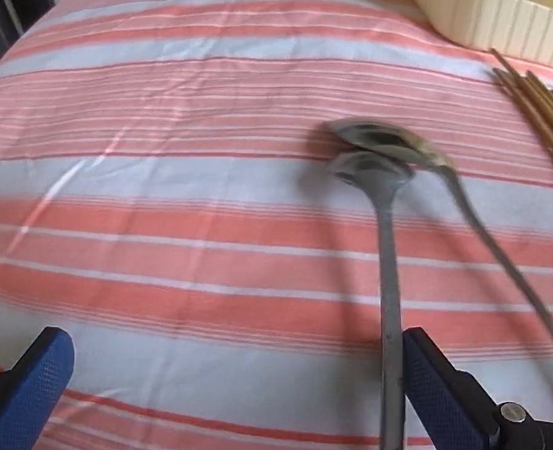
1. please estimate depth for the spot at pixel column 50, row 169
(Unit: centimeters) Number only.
16.3
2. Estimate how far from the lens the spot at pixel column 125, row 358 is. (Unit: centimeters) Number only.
11.3
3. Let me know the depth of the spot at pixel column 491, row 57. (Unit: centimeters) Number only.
21.9
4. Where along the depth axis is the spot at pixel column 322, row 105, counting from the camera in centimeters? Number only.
18.2
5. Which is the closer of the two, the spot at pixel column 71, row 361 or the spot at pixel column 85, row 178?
spot at pixel column 71, row 361
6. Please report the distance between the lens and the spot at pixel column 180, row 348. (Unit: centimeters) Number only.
11.5
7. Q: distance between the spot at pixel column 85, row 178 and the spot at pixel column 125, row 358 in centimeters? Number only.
8.9
